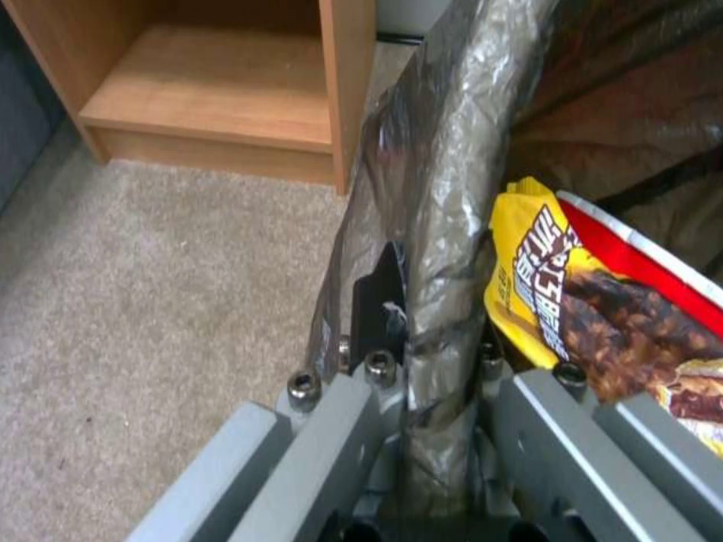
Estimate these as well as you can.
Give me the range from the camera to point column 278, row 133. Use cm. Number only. 49.3
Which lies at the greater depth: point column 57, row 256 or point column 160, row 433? point column 57, row 256
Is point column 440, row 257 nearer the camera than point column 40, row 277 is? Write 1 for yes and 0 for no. 1
